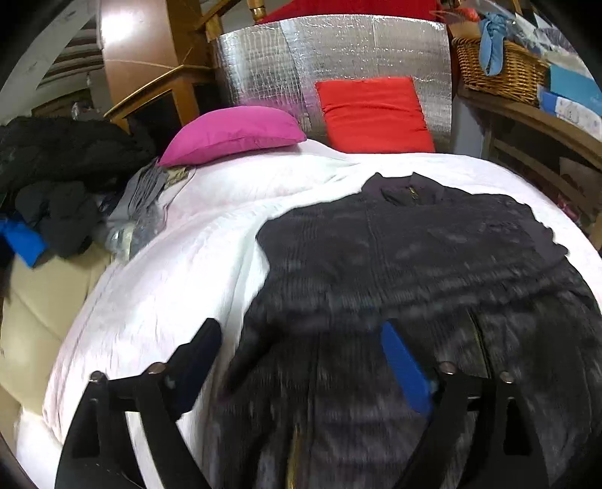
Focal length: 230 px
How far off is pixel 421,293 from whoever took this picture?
about 7.5 inches

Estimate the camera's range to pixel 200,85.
about 26.9 inches

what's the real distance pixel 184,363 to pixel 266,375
about 4.9 inches

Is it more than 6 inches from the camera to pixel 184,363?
no

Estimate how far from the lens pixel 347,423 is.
about 5.7 inches

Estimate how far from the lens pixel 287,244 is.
about 11.9 inches

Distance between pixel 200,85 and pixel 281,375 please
about 40.1 inches

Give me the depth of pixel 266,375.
about 7.1 inches

